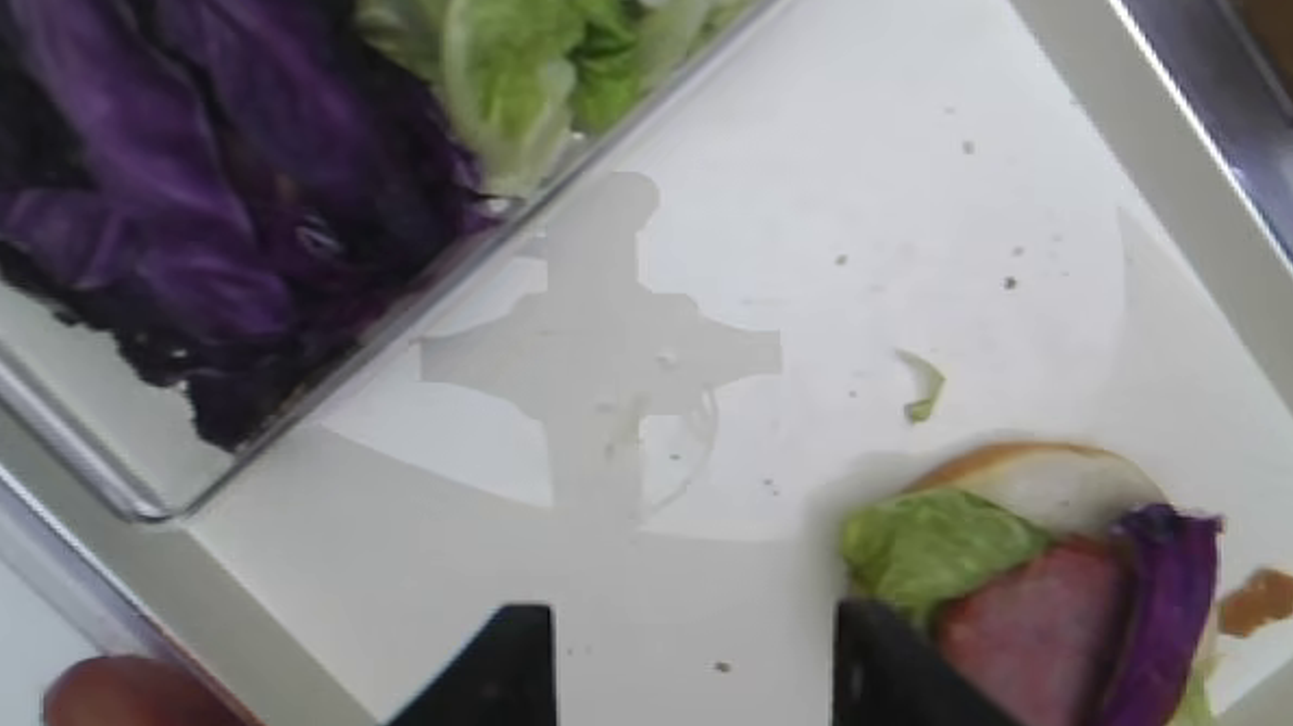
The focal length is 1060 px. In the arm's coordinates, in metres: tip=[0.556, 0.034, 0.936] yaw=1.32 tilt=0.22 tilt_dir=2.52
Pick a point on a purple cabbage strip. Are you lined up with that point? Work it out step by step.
Purple cabbage strip: at (137, 116)
Where the gripper would land: (640, 450)
Gap right in the image ≈ -0.099 m
Gap up in the image ≈ 0.075 m
Image right, in the arm's axes = (cos(yaw), sin(yaw)) = (cos(1.32), sin(1.32)) = (0.248, 0.969)
Image up, in the arm's axes = (-sin(yaw), cos(yaw)) = (-0.969, 0.248)
Move = gap right × image right + gap up × image up = -0.099 × (0.248, 0.969) + 0.075 × (-0.969, 0.248) = (-0.097, -0.077) m
New position = tip + move = (0.556, 0.034) + (-0.097, -0.077) = (0.459, -0.043) m
Length of the move = √((-0.097)² + (-0.077)²) = 0.124 m
Lined up (within 0.02 m)? 0.124 ≥ 0.02, so no
